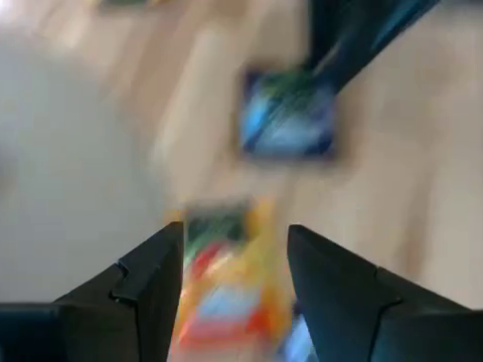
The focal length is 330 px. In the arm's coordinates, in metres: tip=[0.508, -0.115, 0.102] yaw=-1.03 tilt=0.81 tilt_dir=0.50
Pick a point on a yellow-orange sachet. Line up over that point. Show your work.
Yellow-orange sachet: at (227, 287)
Where the gripper would land: (227, 282)
Offset right in the picture ≈ 0.000 m
Offset up in the picture ≈ -0.002 m
Picture right, in the arm's axes = (cos(yaw), sin(yaw)) = (cos(-1.03), sin(-1.03)) = (0.515, -0.857)
Picture up, in the arm's axes = (-sin(yaw), cos(yaw)) = (0.857, 0.515)
Move = offset right × picture right + offset up × picture up = 0.000 × (0.515, -0.857) + (-0.002) × (0.857, 0.515) = (-0.002, -0.001) m
Target = tip + move = (0.508, -0.115) + (-0.002, -0.001) = (0.506, -0.116) m
Distance to move = √((-0.002)² + (-0.001)²) = 0.002 m
Already lined up (within 0.02 m)? 0.002 < 0.02, so yes
